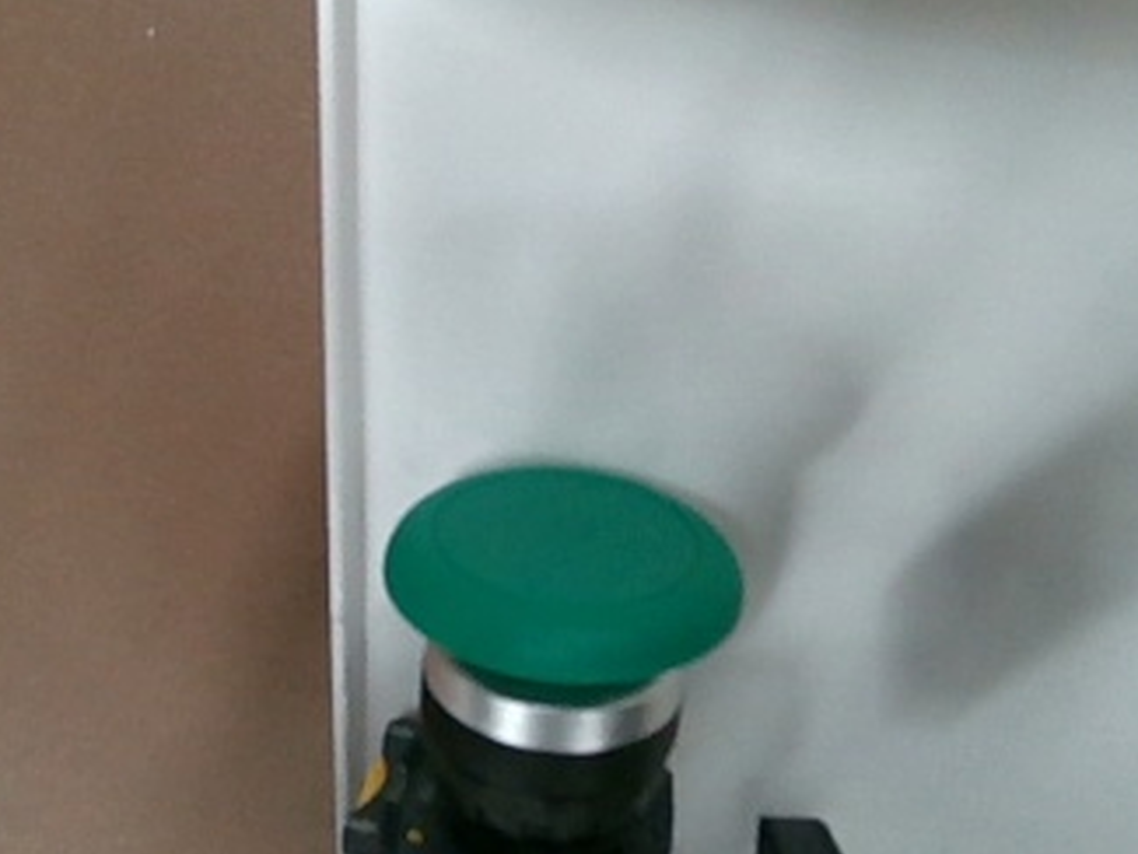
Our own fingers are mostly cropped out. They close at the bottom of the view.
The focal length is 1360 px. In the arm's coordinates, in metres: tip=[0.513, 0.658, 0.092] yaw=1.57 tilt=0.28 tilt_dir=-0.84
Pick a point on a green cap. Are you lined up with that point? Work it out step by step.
Green cap: pixel (576, 582)
Spot straight below the gripper: (414, 755)
Gap right in the picture ≈ 0.021 m
Gap up in the picture ≈ 0.024 m
Picture right, in the arm's axes = (cos(yaw), sin(yaw)) = (cos(1.57), sin(1.57)) = (0.001, 1.000)
Picture up, in the arm's axes = (-sin(yaw), cos(yaw)) = (-1.000, 0.001)
Move = gap right × picture right + gap up × picture up = 0.021 × (0.001, 1.000) + 0.024 × (-1.000, 0.001) = (-0.024, 0.021) m
New position = tip + move = (0.513, 0.658) + (-0.024, 0.021) = (0.489, 0.679) m
Length of the move = √((-0.024)² + 0.021²) = 0.032 m
Lined up (within 0.02 m)? 0.032 ≥ 0.02, so no
